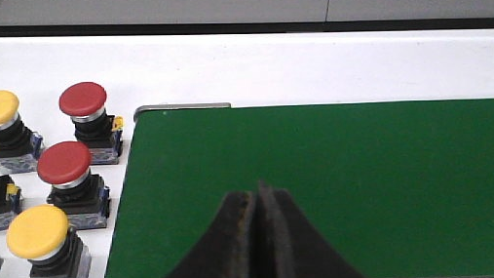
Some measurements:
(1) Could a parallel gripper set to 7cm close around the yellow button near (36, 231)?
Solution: Yes.
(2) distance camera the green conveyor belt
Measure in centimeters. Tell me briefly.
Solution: Roughly 33.2cm from the viewpoint.
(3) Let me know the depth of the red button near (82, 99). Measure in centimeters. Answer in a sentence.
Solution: That's 39.2cm.
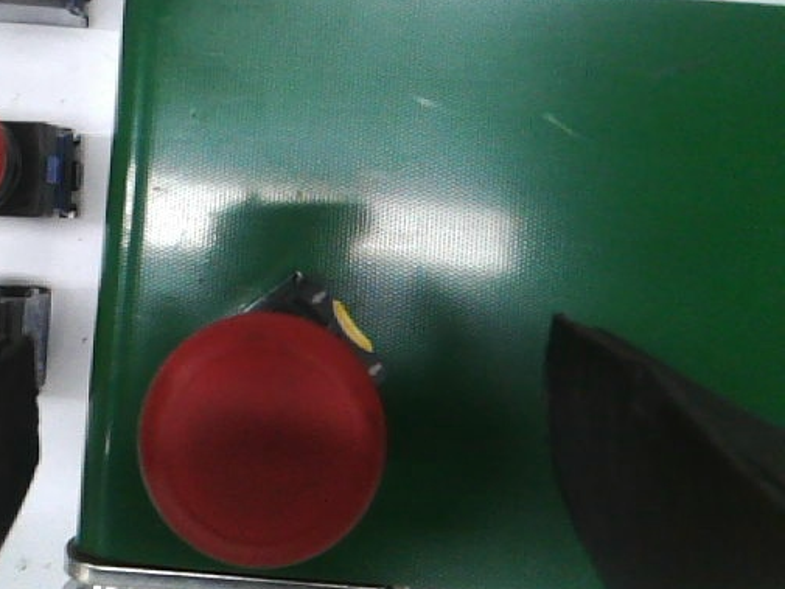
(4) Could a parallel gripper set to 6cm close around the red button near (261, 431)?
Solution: Yes.
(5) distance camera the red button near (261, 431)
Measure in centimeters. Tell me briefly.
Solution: Roughly 11.8cm from the viewpoint.
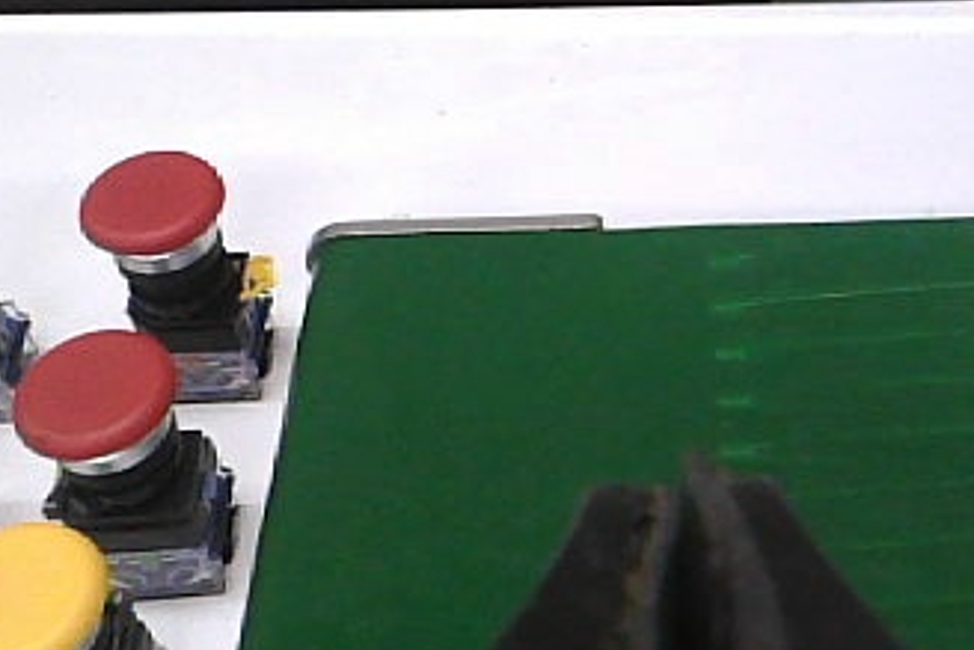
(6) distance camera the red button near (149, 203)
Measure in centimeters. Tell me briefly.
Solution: Roughly 39.3cm from the viewpoint.
